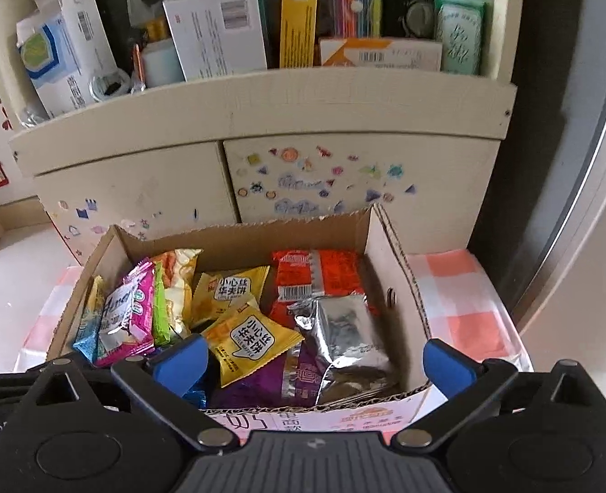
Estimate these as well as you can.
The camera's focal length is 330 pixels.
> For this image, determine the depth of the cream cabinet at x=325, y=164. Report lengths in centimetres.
Looks like 30.2 cm.
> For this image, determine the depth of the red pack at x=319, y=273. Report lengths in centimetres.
Looks like 31.3 cm.
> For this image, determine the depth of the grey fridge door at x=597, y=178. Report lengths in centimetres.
Looks like 21.0 cm.
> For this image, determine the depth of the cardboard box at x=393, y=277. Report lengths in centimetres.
Looks like 27.2 cm.
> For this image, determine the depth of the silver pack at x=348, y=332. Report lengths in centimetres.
Looks like 23.6 cm.
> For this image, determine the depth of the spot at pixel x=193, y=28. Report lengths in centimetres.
Looks like 21.4 cm.
